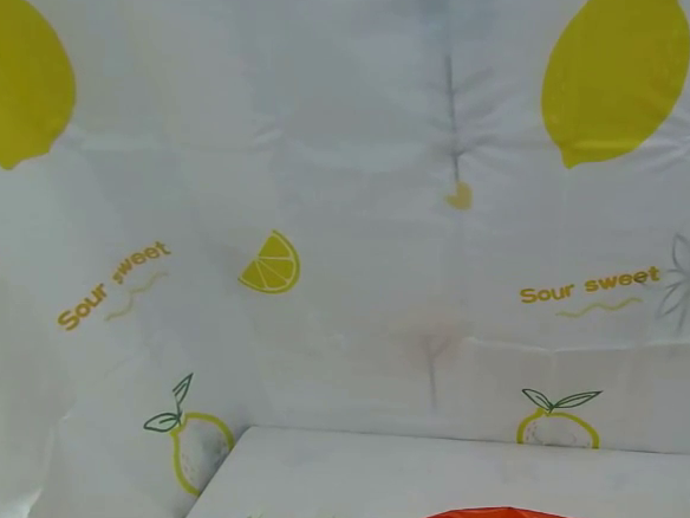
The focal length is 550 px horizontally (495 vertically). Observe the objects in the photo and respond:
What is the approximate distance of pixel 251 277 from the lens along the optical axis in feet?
2.526

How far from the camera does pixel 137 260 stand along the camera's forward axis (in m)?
0.784

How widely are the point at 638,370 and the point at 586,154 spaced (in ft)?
1.146

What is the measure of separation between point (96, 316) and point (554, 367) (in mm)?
575

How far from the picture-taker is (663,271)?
1.923 feet

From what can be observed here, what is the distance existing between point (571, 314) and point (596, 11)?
36.4 centimetres

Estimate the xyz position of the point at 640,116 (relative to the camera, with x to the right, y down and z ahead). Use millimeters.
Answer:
(284, -158, 507)

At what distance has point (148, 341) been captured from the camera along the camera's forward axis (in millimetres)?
812

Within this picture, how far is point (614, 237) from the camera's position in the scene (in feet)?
1.893

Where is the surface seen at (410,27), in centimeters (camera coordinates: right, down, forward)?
(6.3, -23.8, 54.2)

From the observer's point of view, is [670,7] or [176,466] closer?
[670,7]

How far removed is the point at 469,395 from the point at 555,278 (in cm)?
26.6

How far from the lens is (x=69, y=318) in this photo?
0.726m

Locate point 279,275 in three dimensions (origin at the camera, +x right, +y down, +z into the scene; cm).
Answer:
(-7.9, 2.4, 75.0)

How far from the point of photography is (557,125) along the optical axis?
53.2 centimetres

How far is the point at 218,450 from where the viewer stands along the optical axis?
0.945 meters

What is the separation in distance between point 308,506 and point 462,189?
535 millimetres

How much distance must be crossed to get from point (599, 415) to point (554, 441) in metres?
0.108

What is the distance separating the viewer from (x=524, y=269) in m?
0.637
